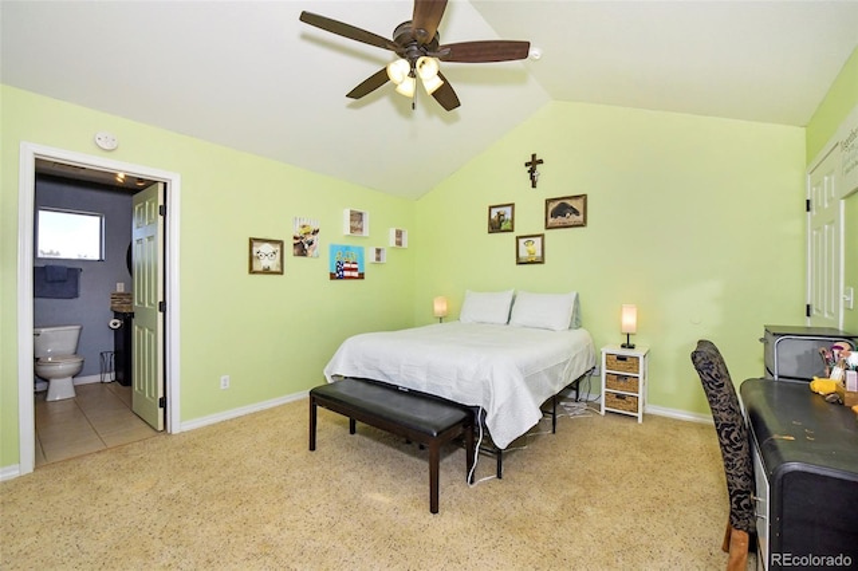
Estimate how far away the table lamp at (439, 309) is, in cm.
478.1
